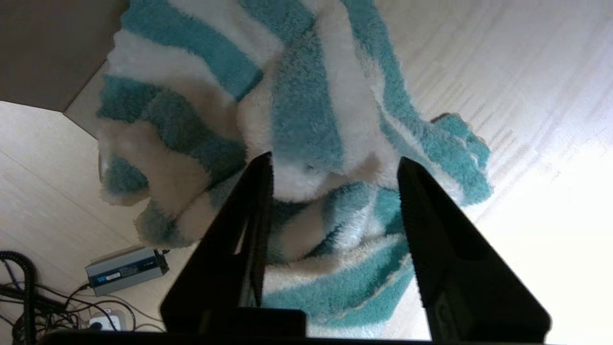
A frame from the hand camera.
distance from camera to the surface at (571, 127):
0.25 meters.
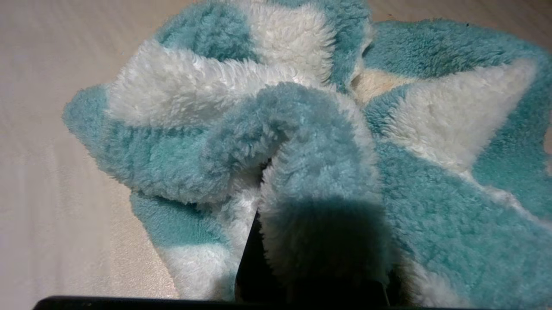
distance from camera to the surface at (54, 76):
0.17 meters.
